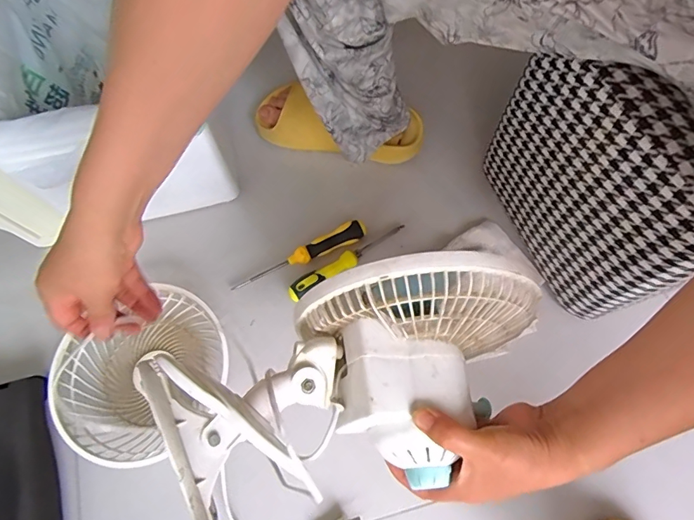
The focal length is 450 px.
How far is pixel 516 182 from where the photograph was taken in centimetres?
59.2

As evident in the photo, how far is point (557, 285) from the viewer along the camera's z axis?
0.588 metres

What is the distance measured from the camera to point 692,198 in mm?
358

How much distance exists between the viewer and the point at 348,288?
32.7 centimetres

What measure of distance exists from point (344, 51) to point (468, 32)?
13.6 centimetres

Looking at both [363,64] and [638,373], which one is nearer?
[638,373]

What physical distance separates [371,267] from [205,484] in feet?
0.577

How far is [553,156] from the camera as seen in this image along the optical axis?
0.497 metres

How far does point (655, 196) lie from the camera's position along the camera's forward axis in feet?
1.263

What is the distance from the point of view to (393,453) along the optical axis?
1.085 feet

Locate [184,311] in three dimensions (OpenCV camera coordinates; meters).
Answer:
(-0.216, 0.069, 0.596)

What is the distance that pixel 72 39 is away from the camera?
0.667 metres

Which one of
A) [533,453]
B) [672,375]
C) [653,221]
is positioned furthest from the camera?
[653,221]

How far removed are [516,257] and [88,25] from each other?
2.357 ft

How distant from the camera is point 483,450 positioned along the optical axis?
304 mm

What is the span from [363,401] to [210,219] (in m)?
0.472

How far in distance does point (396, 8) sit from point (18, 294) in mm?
783

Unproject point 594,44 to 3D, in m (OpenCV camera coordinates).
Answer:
(0.196, -0.171, 0.355)

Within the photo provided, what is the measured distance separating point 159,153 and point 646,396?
0.340m

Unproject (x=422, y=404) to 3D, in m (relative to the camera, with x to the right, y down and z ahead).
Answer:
(0.055, 0.105, 0.325)

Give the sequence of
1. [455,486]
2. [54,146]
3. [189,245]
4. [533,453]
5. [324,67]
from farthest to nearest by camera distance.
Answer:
[189,245]
[324,67]
[54,146]
[455,486]
[533,453]

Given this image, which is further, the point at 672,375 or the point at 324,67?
the point at 324,67

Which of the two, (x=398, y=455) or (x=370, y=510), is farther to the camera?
(x=370, y=510)
